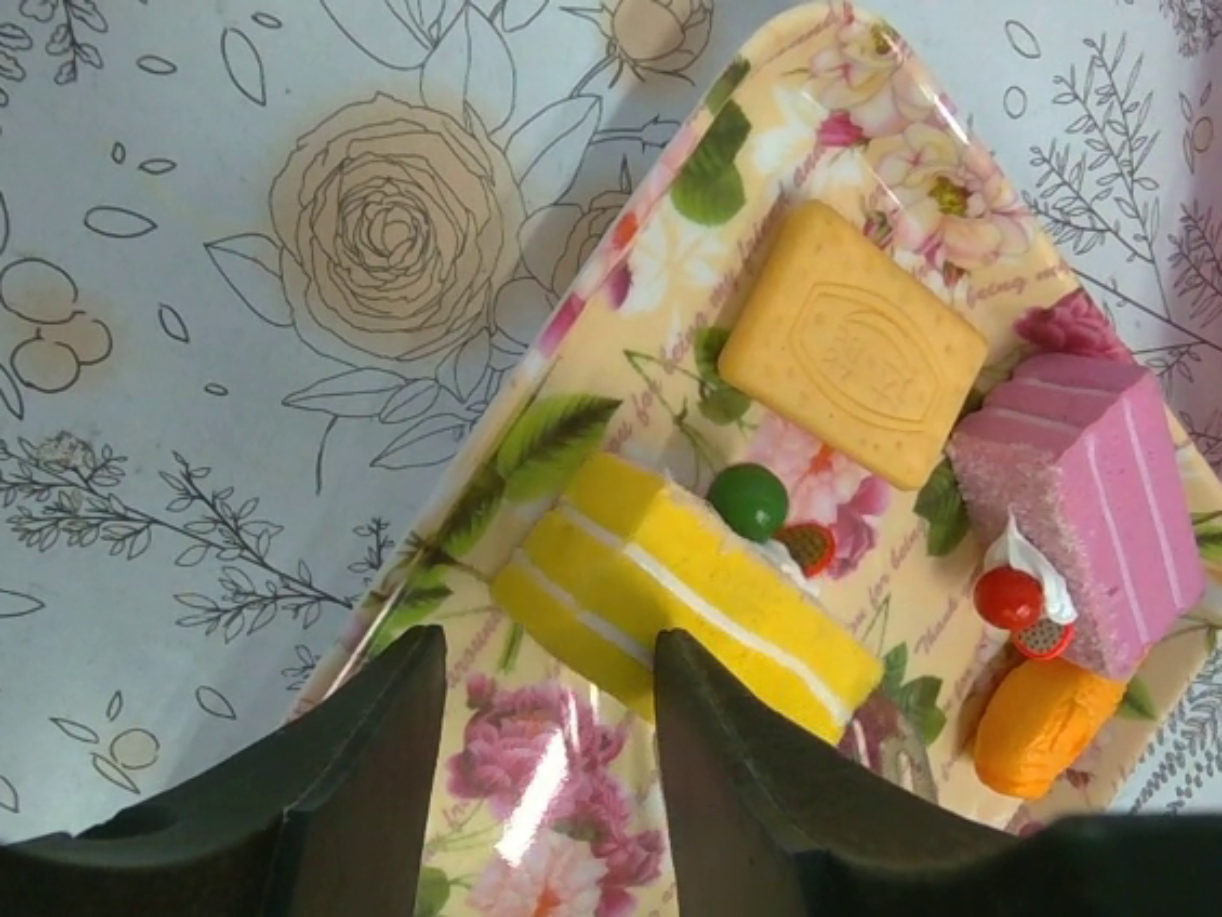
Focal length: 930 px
**Question:** If a box is put right beside the pink cake at 1060,453 on its right-hand side in the picture, is it horizontally closer to the yellow biscuit cake at 855,355 than the pink cake at 1060,453 is? Answer in JSON.
**Answer:** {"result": "no"}

**Question:** Were this image turned on its side counterclockwise, would the yellow biscuit cake at 855,355 be shown below or above the pink cake at 1060,453? Answer in JSON.
**Answer:** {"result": "below"}

